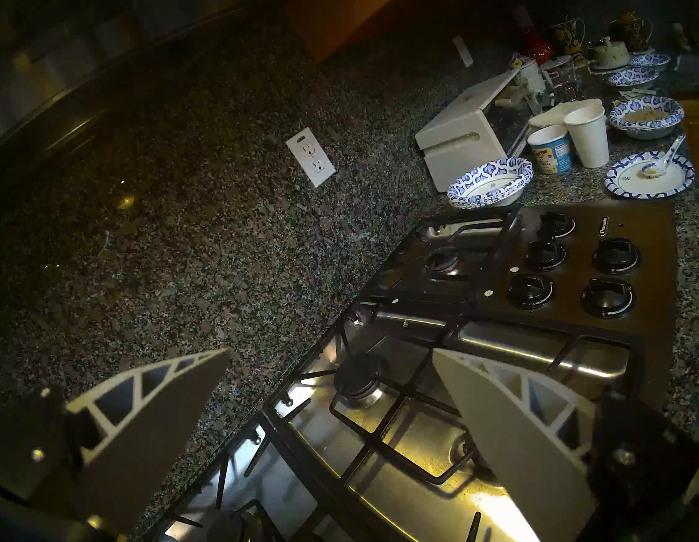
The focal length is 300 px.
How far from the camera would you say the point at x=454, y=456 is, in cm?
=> Looks like 31 centimetres.
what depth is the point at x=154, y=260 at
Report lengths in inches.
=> Maybe 18 inches.
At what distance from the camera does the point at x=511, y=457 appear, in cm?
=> Somewhere near 7 centimetres.
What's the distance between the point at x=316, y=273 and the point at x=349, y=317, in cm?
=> Looks like 12 centimetres.
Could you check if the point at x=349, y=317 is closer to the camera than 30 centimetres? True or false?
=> False
